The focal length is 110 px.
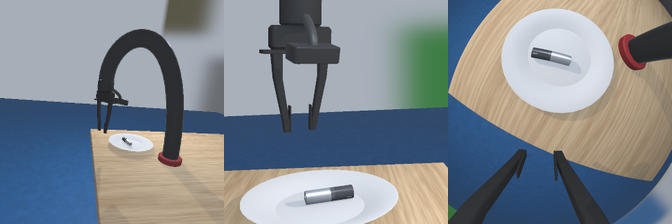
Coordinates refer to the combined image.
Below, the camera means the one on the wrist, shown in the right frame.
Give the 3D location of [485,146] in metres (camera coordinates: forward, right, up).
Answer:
(0.840, -0.745, -0.358)

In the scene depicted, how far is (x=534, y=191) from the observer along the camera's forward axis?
40.89 inches

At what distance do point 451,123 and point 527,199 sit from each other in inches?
55.31

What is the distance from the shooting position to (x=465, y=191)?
909 mm

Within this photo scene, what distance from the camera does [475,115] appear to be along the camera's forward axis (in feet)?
2.524

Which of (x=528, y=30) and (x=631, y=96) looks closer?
(x=528, y=30)

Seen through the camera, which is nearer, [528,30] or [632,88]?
[528,30]

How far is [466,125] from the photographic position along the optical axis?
30.15 inches

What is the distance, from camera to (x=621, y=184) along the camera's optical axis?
4.278 feet

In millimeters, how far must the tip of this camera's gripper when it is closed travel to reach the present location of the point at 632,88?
241

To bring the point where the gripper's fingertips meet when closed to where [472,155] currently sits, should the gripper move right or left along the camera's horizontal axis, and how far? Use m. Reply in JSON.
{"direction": "left", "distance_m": 0.949}

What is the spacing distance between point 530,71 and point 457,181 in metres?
2.137

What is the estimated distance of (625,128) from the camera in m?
0.226

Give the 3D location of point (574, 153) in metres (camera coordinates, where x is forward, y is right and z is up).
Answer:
(0.215, 0.032, -0.089)

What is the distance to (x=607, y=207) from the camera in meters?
1.479

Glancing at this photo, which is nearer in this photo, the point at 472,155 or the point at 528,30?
the point at 528,30

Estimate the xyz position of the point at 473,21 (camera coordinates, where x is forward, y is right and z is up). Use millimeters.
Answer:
(551, -893, 995)

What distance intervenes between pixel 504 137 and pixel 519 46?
897 millimetres

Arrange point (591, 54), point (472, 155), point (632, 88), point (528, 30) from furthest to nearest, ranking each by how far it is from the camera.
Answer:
point (472, 155) → point (632, 88) → point (591, 54) → point (528, 30)

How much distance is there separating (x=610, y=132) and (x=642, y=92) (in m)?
0.140

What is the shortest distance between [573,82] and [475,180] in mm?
1703

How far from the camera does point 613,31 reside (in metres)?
0.177

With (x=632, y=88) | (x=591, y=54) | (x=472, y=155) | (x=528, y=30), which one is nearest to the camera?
(x=528, y=30)

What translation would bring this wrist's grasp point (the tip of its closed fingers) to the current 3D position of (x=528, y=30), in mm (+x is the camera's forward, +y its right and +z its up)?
(22, -28, 198)

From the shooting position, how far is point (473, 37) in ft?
0.430

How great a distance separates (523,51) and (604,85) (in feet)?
0.509
